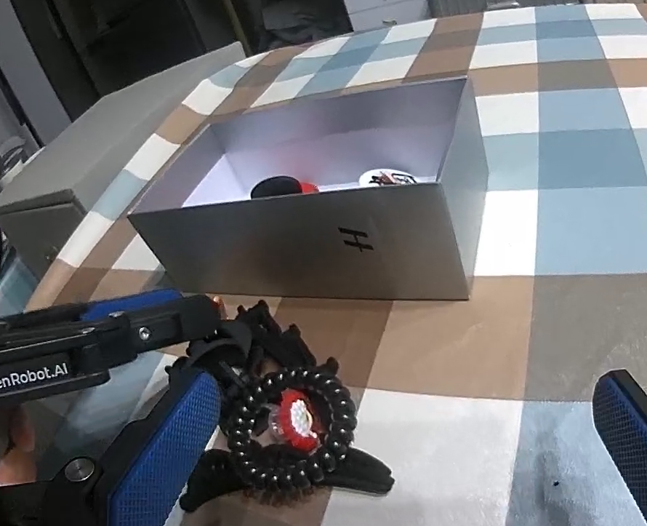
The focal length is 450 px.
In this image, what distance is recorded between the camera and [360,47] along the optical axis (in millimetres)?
524

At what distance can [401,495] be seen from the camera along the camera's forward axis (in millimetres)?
142

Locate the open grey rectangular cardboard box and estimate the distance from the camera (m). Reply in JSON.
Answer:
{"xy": [325, 248], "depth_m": 0.198}

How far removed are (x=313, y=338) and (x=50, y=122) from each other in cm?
321.3

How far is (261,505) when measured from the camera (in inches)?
6.27

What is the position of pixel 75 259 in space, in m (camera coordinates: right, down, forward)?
(-0.243, -0.001, 0.389)

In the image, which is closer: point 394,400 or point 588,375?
point 588,375

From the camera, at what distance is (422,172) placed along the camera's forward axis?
263mm

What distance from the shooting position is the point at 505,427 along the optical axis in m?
0.14

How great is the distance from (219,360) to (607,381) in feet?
0.49

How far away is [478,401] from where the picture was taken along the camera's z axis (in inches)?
6.12

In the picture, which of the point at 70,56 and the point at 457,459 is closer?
the point at 457,459

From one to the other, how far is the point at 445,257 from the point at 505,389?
5.8cm

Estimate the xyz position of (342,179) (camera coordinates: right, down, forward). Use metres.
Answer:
(0.012, -0.054, 0.290)

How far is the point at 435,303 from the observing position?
197mm

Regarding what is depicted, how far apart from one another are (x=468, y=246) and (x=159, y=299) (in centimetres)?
16.0

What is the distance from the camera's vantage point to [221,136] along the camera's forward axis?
0.30m

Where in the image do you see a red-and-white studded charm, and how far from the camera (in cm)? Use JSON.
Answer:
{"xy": [301, 419], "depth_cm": 16.3}

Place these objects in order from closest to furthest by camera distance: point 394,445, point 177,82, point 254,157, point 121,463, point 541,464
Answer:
point 121,463, point 541,464, point 394,445, point 254,157, point 177,82
